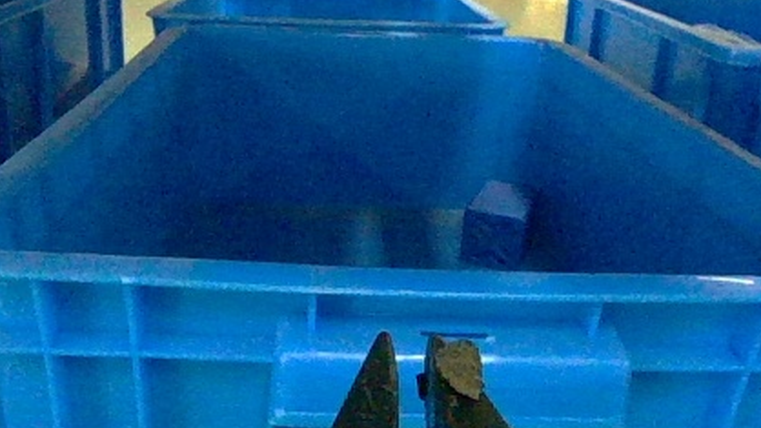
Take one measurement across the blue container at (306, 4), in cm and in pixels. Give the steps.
True size: about 32.6 cm
Edges: (159, 5), (477, 3)
Size in the image = sqrt((477 - 159)^2 + (5 - 3)^2) = 318 px
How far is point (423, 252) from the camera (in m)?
0.58
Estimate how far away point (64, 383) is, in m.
0.22
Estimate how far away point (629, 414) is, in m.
0.24
